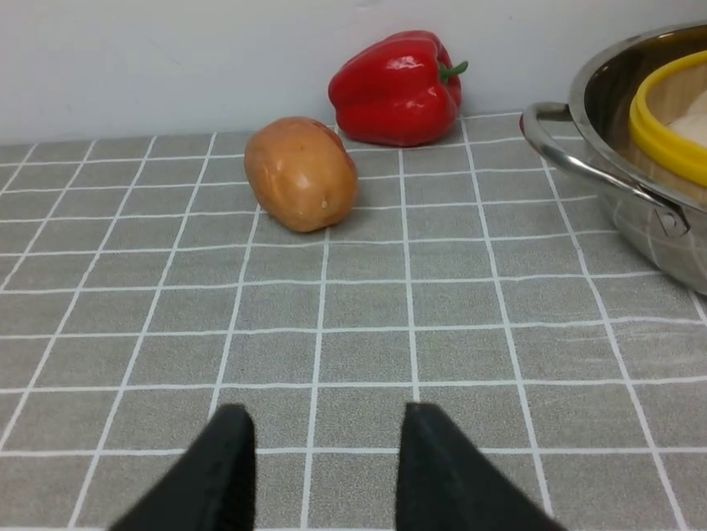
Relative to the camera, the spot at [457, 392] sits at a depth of 337 mm.
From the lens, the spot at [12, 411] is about 337 mm away.
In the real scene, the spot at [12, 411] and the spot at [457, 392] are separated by 207 mm, point to point.
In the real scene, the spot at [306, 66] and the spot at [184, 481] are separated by 488 mm, point to point.
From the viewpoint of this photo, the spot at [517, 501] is 87 mm away.
